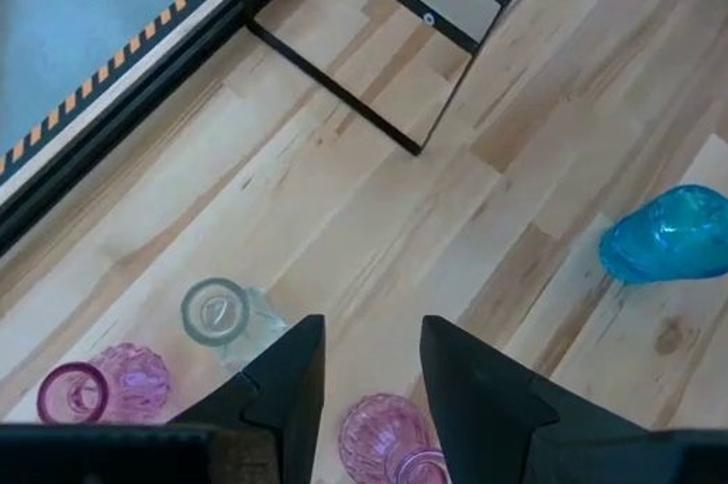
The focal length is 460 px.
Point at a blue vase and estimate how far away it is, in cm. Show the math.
Location: (680, 239)
Edge pixels: (671, 190), (678, 279)
Span in pixels = sqrt((678 - 671)^2 + (279 - 190)^2) = 89 px
Real span: about 6.7 cm
Depth = focal length * real span / span in pixels = 460 * 6.7 / 89 = 34.6 cm
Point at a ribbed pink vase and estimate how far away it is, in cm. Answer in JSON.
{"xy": [373, 442], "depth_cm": 30.4}
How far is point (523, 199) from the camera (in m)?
0.41
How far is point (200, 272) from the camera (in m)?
0.37
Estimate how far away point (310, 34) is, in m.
0.43
